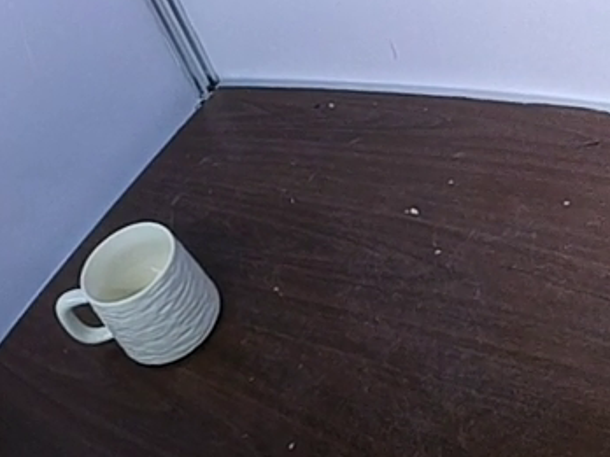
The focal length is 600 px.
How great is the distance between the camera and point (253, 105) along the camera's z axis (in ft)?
2.458

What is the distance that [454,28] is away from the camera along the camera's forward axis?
600 mm

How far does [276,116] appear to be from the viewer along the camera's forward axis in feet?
2.350

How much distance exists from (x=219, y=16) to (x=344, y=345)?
0.496 meters

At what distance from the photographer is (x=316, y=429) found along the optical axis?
41.2cm

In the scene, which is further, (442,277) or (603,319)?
(442,277)

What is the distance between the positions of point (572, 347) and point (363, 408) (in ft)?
0.519

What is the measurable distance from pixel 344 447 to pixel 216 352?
0.147 meters

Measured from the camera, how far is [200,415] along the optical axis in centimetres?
44.9

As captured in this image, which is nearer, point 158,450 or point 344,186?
point 158,450

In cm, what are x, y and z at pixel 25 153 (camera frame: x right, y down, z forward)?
(-32.7, -9.1, 64.3)

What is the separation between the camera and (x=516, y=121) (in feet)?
1.898

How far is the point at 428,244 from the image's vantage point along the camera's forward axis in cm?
50.3

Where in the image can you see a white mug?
[142,293]

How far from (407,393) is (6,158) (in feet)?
1.666

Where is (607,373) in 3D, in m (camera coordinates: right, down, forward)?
(0.213, 0.098, 0.371)

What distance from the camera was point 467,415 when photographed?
0.386 metres

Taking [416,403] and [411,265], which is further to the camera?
[411,265]
